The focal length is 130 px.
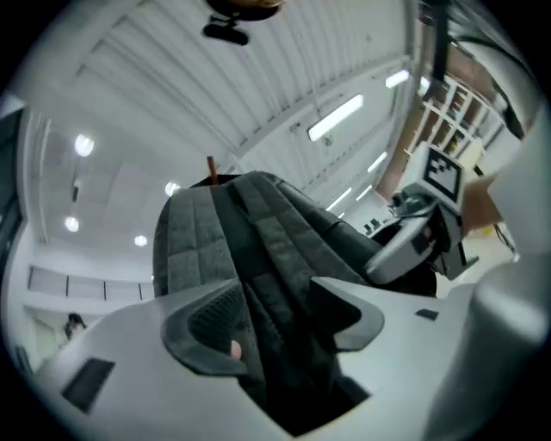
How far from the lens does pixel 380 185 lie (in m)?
3.214

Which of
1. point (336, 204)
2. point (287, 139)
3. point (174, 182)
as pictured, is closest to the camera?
point (174, 182)

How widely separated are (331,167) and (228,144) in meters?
1.846

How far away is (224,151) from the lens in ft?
4.039

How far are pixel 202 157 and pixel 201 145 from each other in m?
0.118

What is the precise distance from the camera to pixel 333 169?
2.209 meters

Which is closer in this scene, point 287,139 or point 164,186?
point 164,186

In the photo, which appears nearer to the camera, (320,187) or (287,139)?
(287,139)

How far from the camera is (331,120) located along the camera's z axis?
1.205 metres

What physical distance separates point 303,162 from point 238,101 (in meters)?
1.226

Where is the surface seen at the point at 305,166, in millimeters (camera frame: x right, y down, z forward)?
(468, -838, 1943)

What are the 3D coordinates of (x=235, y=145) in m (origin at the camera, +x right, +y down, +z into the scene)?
(-0.428, -0.798, 1.248)

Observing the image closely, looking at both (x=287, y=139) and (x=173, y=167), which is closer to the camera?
(x=173, y=167)

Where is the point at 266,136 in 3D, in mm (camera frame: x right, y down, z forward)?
(-93, -856, 1203)

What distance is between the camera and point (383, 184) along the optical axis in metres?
3.130

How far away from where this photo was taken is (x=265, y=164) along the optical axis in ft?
5.199

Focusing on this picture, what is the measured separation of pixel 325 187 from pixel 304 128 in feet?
4.416

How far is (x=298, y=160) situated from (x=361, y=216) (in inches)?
102.52

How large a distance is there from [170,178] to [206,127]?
2.078ft

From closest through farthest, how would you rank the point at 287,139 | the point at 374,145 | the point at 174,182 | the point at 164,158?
the point at 164,158, the point at 174,182, the point at 287,139, the point at 374,145

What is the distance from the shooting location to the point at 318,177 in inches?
91.50

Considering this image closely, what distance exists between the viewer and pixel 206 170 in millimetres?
1275

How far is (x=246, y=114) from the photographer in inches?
41.88
